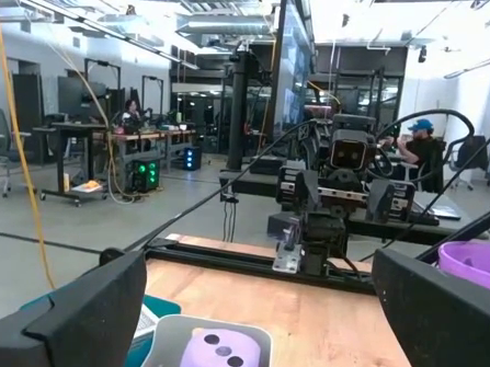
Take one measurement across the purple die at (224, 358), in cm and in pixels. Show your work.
Physical span ≈ 7.8 cm
Endpoints: (185, 351), (259, 365)
Apparent span = √((259 − 185)² + (365 − 351)²) = 75 px
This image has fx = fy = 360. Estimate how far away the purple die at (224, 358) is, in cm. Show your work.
Depth = focal length × physical span / apparent span = 360 × 7.8 / 75 = 37.4 cm
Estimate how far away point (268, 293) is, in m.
0.69
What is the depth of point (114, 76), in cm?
567.0
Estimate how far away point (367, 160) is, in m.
0.51
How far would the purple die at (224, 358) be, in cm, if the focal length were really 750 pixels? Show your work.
Depth = focal length × physical span / apparent span = 750 × 7.8 / 75 = 78.0 cm
